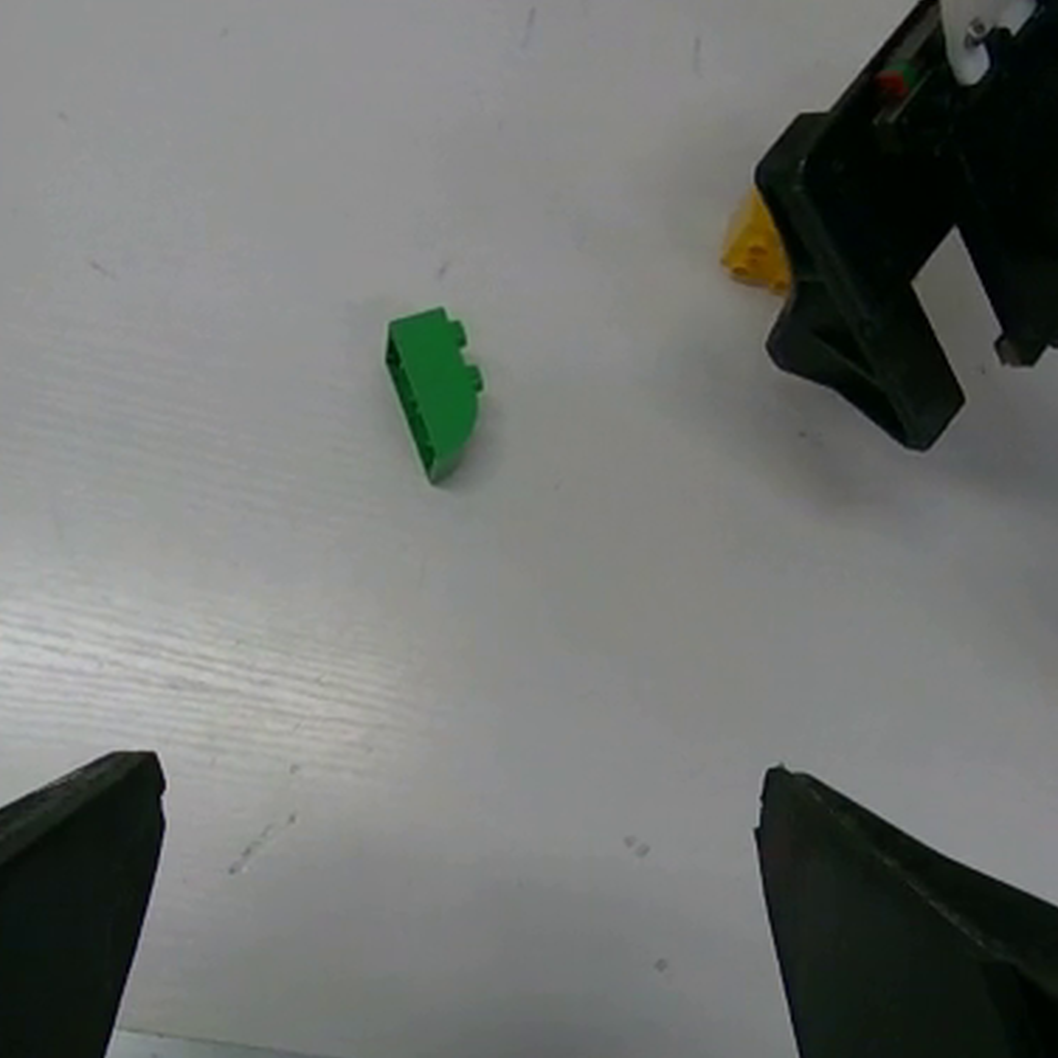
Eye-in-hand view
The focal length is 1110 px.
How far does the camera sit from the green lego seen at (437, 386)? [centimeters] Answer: 35.2 cm
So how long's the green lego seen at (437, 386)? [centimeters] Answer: 4.6 cm
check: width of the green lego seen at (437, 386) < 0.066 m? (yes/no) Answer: Yes
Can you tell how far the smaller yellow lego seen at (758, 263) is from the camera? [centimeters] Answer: 39.4 cm
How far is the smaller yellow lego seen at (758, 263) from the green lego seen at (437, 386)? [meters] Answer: 0.132 m
